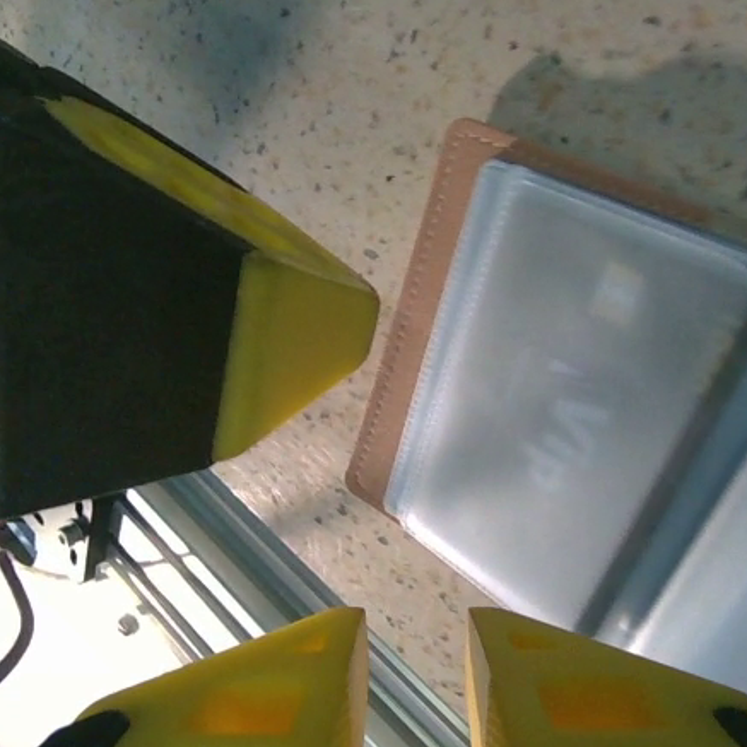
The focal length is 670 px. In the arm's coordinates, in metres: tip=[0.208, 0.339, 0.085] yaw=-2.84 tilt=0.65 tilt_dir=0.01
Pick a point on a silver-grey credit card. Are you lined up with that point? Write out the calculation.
Silver-grey credit card: pixel (583, 424)
Going straight down, the gripper lands at: (589, 488)
Error right in the picture ≈ -0.002 m
Error up in the picture ≈ 0.013 m
Picture right, in the arm's axes = (cos(yaw), sin(yaw)) = (cos(-2.84), sin(-2.84)) = (-0.955, -0.297)
Picture up, in the arm's axes = (-sin(yaw), cos(yaw)) = (0.297, -0.955)
Move = error right · picture right + error up · picture up = -0.002 · (-0.955, -0.297) + 0.013 · (0.297, -0.955) = (0.006, -0.012) m
Target = tip + move = (0.208, 0.339) + (0.006, -0.012) = (0.214, 0.327) m
Distance to move = √(0.006² + (-0.012)²) = 0.013 m
Lined up (within 0.02 m)? 0.013 < 0.02, so yes
